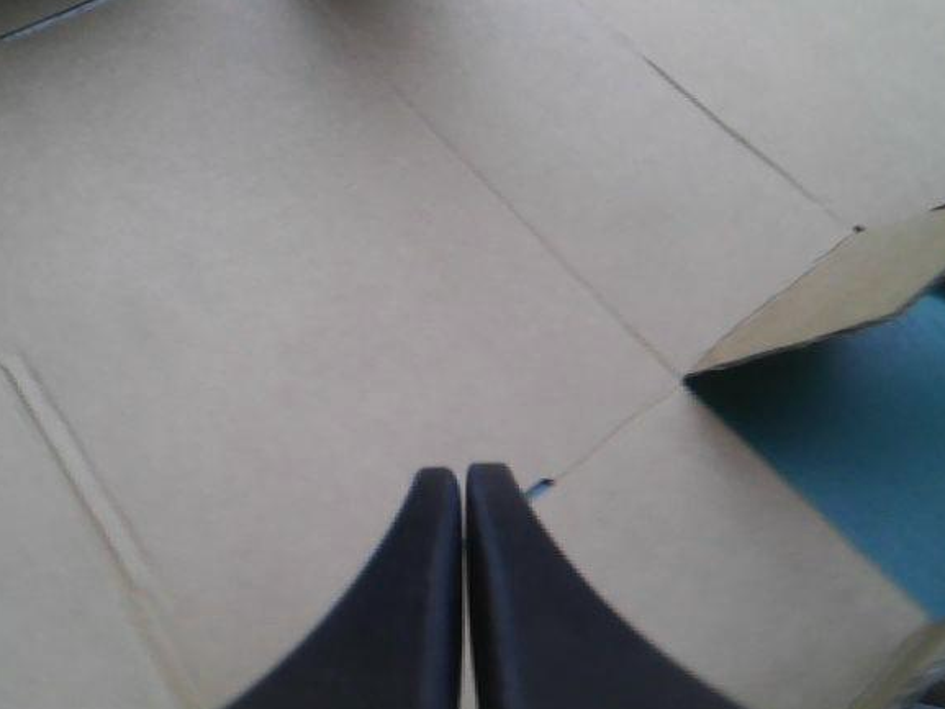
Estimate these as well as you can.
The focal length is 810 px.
How far ahead, along the approach direction, is the board @ (348,256) from the gripper fingers? Roughly is fine. Reply in plain English. 7in from the fingertips.
